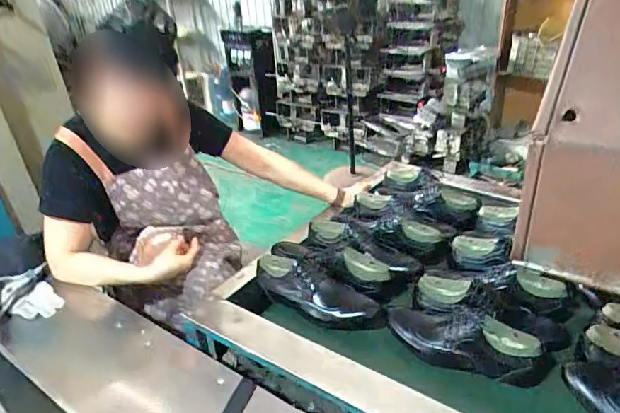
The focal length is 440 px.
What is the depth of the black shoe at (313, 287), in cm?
91.7
